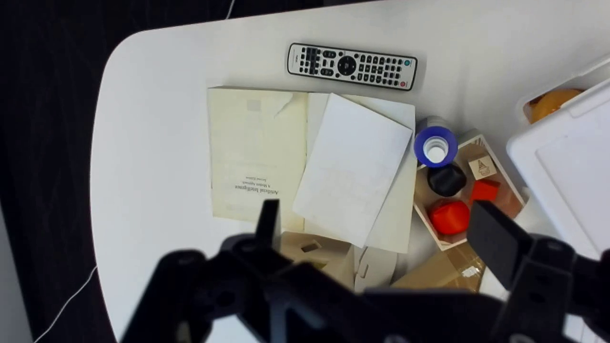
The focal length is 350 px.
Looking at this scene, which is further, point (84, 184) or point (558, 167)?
point (84, 184)

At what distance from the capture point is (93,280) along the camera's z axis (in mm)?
2163

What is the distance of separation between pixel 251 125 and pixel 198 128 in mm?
145

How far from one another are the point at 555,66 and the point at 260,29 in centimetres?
44.8

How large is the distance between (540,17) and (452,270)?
0.370 metres

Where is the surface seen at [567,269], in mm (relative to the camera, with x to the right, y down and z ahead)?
(75, 28, 101)

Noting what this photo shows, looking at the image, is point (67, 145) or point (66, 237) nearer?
point (67, 145)

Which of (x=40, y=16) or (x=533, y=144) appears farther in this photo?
(x=40, y=16)

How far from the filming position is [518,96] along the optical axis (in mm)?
504

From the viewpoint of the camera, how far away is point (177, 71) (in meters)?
0.673

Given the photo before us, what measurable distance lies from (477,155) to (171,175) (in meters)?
0.581

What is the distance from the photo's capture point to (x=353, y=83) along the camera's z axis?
55.3cm

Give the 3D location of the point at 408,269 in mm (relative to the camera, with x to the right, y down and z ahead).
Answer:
(176, 170, 612)

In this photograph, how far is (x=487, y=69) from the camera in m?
0.508

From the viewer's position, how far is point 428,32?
0.521 meters

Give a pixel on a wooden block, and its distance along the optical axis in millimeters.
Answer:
(482, 167), 513 millimeters

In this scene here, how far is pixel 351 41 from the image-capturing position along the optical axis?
556 mm

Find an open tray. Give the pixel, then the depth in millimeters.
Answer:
(508,202), 530 millimeters

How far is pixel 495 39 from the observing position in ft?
1.629
